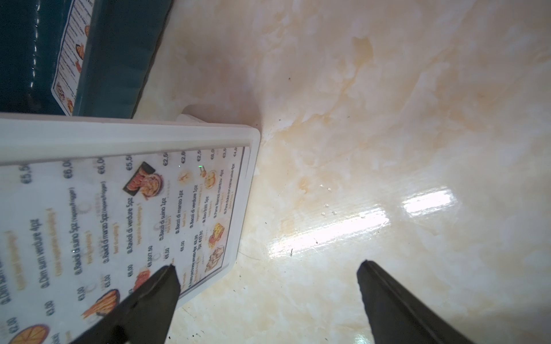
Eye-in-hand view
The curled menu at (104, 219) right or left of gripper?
left
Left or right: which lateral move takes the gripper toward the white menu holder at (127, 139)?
left
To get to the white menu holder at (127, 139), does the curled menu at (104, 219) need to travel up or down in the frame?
up
